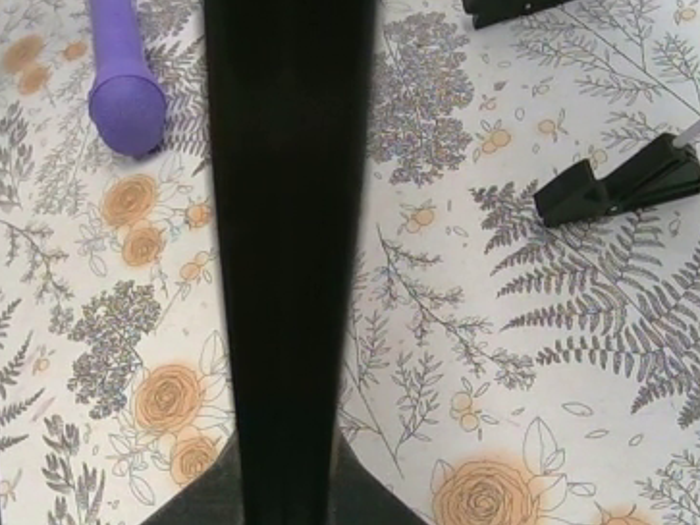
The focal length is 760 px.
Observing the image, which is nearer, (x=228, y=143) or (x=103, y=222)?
(x=228, y=143)

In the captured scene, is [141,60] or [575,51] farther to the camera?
[141,60]

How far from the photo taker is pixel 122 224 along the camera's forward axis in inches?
18.25

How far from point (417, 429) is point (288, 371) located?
294mm

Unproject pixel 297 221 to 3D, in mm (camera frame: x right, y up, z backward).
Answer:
(-3, 3, -48)

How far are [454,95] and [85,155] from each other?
24.8cm

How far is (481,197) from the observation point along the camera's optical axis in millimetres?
397

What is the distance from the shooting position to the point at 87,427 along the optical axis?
0.393 metres

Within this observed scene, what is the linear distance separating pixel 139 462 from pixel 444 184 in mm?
214

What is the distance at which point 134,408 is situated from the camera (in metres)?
0.390

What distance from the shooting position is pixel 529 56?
17.20 inches

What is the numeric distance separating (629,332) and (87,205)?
332mm

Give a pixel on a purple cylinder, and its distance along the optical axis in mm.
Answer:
(122, 43), 495 mm

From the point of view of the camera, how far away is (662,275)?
0.346 metres

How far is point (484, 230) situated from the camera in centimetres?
38.5

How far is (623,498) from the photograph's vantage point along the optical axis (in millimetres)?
300

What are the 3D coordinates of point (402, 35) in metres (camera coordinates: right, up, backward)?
(0.031, 0.137, -0.476)

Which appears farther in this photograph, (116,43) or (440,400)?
(116,43)
